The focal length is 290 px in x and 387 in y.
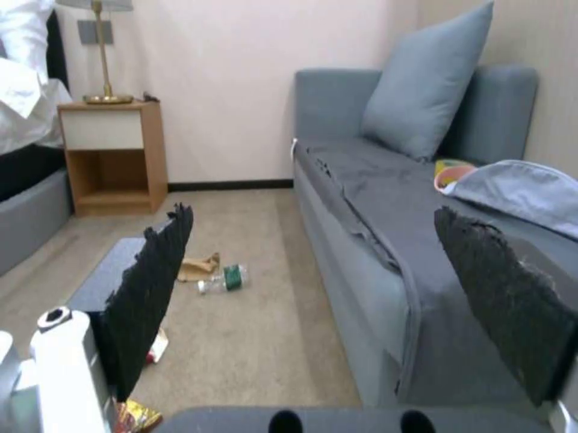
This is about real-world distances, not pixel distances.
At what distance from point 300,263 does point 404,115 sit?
2.176ft

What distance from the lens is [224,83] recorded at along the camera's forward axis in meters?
1.81

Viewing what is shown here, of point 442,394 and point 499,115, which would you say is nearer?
point 442,394

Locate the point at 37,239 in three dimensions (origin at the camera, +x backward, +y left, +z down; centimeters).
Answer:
(-126.0, 109.1, 7.0)

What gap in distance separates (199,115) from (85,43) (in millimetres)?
683

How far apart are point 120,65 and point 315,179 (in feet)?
4.62

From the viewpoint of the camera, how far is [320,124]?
1.77 metres

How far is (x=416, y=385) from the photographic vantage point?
1.673ft

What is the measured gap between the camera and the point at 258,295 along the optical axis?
3.407 feet

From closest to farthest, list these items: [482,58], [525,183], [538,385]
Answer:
1. [538,385]
2. [525,183]
3. [482,58]

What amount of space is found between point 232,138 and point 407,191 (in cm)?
129.5

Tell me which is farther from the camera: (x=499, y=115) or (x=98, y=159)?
(x=98, y=159)

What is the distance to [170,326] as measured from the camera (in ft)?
2.95

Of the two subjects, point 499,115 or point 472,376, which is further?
point 499,115

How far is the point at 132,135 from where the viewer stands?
1.50m

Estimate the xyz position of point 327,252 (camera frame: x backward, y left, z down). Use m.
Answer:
(-0.956, -0.124, 0.084)

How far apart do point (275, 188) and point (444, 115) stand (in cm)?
111.3

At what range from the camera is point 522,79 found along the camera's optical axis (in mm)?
1050

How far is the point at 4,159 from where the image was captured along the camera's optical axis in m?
1.17

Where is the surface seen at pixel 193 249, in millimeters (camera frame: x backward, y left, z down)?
(-1296, 425, 106)

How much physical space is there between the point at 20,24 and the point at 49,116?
46.6cm

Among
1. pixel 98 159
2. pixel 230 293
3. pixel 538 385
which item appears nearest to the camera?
pixel 538 385

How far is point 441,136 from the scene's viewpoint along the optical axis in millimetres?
1170
